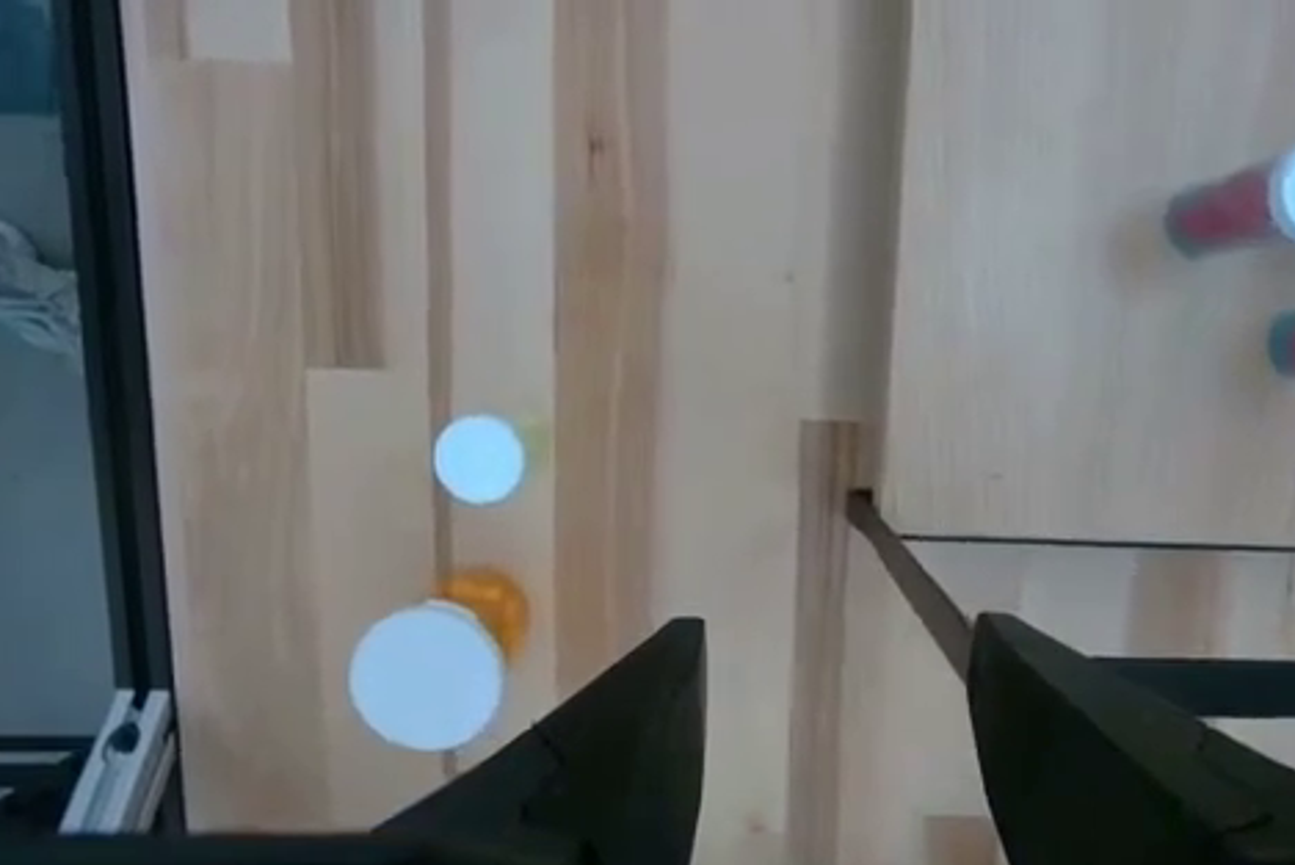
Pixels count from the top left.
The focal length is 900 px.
- Cropping slivers off the image's lower edge, which object is lost sooner, the wide white-capped orange bottle at (429, 672) or the small capped bottle at (476, 460)?
- The wide white-capped orange bottle
- Turn the image a quarter turn counterclockwise. Which of the wide white-capped orange bottle at (429, 672) or the small capped bottle at (476, 460) would then be further right?
- The wide white-capped orange bottle
